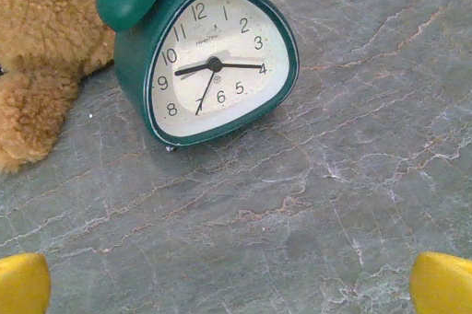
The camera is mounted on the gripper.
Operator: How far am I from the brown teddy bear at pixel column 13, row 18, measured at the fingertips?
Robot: About 0.185 metres.
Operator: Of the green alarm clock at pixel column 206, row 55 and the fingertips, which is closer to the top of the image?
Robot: The green alarm clock at pixel column 206, row 55.
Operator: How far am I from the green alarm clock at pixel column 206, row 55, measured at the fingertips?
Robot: About 0.103 metres.
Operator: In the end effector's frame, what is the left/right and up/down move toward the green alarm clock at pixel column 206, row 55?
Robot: Left 0.010 metres, up 0.033 metres.
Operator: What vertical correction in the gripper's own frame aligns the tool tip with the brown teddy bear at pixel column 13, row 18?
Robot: Up 0.044 metres.
